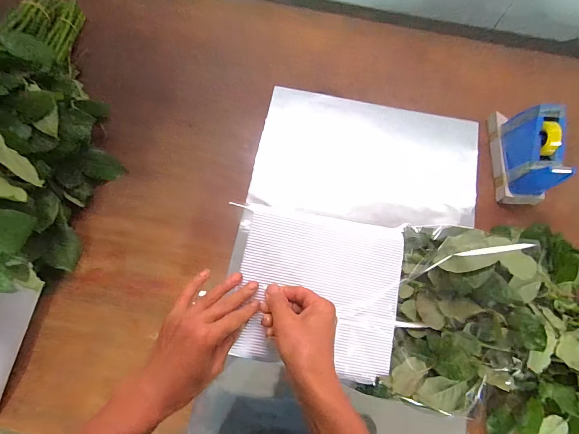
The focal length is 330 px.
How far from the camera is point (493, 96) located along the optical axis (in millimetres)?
668

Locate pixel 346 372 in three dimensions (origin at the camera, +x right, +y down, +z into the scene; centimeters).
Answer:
(7.1, 19.2, 40.3)

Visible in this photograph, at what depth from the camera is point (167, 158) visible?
632 mm

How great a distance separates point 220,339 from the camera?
0.35 meters

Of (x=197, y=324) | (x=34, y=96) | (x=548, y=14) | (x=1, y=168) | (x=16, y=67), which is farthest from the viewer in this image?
(x=548, y=14)

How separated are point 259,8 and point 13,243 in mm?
664

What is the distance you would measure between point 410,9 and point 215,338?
0.85m

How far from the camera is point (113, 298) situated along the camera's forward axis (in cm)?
55.5

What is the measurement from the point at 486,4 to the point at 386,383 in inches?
32.73

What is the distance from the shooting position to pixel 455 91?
67.0 centimetres

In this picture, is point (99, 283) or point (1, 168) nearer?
point (1, 168)

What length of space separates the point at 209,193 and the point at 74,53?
423 millimetres

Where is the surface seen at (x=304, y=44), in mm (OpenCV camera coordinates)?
(32, -367, 697)

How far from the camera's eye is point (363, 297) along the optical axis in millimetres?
431

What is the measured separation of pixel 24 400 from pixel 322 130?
66.7cm

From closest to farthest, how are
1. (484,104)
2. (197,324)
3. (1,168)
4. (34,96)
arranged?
(197,324), (1,168), (34,96), (484,104)

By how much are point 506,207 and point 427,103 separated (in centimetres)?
25.3

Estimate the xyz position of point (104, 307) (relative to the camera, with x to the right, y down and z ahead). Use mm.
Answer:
(-308, 150, 549)

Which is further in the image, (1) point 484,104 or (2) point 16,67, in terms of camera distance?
(1) point 484,104

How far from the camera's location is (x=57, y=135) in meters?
0.51

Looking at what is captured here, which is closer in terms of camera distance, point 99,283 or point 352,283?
point 352,283

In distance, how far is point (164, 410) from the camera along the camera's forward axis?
324 millimetres

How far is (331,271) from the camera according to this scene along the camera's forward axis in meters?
0.43
